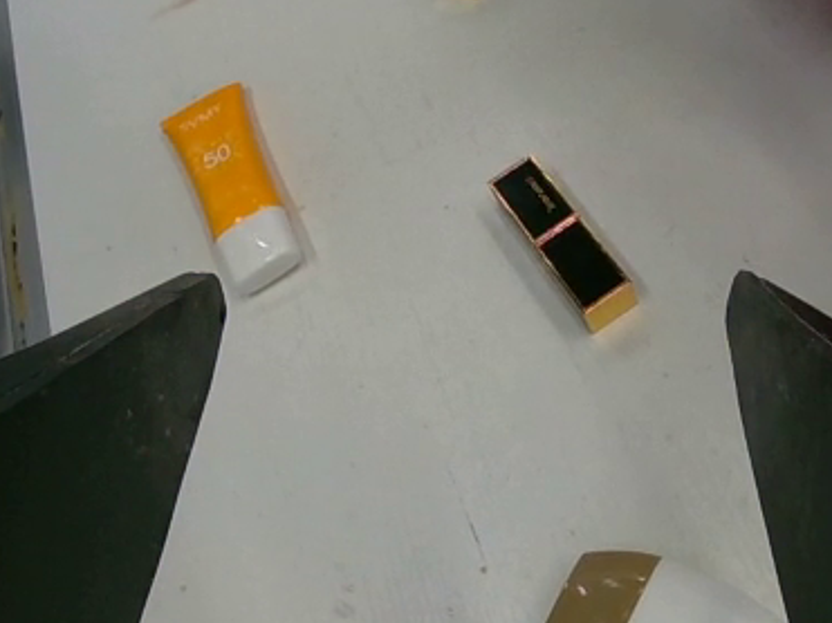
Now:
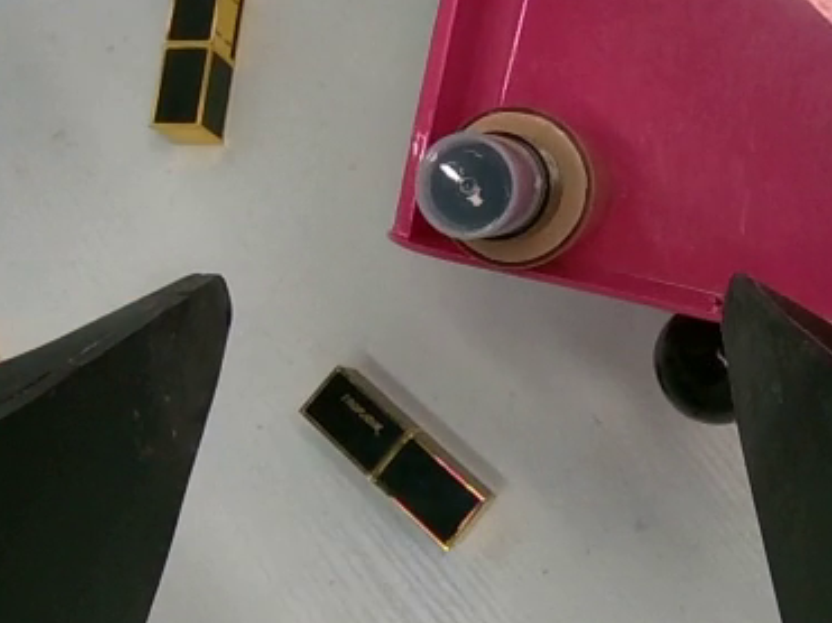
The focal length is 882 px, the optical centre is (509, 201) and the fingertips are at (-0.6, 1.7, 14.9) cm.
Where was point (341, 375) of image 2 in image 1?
[531, 162]
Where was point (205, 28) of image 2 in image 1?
out of view
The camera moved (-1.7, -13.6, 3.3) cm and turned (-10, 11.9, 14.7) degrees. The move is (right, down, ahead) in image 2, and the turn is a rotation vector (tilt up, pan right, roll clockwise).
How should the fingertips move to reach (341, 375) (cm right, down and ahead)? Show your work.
Match in image 1: (531, 162)
Lens distortion: small
Corrected for the turn = (531, 162) rotated by (10, -11.9, -14.7) degrees = (314, 24)
Shift in y = 24 - 375 = -351 px
Pixels from centre = 24 - 201 = -177 px
Depth = (focal length * move down - pixels from centre * move ahead) / shift = (882 * (-13.6) - (-177) * 3.3) / (-351) = (-11995.2 - (-584.1)) / (-351) = -11411.1 / (-351) = 32.5 cm
Right of the camera = (x - centre x) * depth / focal length = (341 - 509) * 32.5 / 882 = -6.2 cm
Down from the camera = (y - centre y) * depth / focal length = (375 - 201) * 32.5 / 882 = 6.4 cm
From the fingertips = (right, down, depth) - fingertips = (-6.2, 6.4, 32.5) - (-0.6, 1.7, 14.9) = (-5.6, 4.7, 17.6) cm
Between the fingers? no
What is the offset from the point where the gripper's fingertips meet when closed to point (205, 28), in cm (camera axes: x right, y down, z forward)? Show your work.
Match in image 1: out of view, so can't triangulate
Depth by eye ≈ 37.0 cm
Right of the camera ≈ -12.9 cm
Down from the camera ≈ -7.3 cm
From the fingertips = (right, down, depth) - fingertips = (-12.9, -7.3, 37.0) - (-0.6, 1.7, 14.9) = (-12.3, -9.0, 22.1) cm
Between the fingers? no
